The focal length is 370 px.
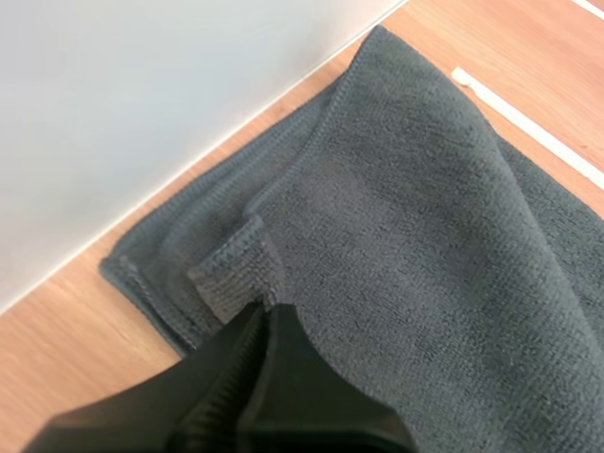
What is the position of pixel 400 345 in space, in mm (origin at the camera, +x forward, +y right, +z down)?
(147, 39, 47)

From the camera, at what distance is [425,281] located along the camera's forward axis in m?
0.157

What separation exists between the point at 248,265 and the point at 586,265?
0.162m

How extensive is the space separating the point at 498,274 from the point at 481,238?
0.051ft

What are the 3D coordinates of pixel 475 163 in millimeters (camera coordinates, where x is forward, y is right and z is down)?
(157, 74, -27)

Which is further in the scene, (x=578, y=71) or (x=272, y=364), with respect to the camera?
(x=578, y=71)

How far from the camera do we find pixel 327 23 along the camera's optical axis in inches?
7.32

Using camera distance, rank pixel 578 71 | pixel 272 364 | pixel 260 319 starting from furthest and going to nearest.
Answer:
pixel 578 71
pixel 260 319
pixel 272 364

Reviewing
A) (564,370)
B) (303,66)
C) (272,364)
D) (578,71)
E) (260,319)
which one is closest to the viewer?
(272,364)

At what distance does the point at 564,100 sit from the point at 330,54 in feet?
0.533

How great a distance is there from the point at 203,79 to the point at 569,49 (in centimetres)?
27.7

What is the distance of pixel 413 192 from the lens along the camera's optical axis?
0.546ft

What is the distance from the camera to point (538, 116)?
23.2 cm

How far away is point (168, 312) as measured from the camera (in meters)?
0.141

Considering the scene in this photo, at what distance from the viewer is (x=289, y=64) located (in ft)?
0.602

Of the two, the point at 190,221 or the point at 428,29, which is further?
the point at 428,29

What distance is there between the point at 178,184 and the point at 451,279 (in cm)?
12.7

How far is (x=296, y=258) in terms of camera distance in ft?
0.506

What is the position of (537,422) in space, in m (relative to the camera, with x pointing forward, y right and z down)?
(0.132, 0.086, 0.072)

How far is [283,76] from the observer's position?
187 mm

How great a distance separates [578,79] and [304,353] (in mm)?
291

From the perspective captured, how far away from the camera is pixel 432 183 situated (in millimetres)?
164

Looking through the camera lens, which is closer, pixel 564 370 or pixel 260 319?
pixel 260 319
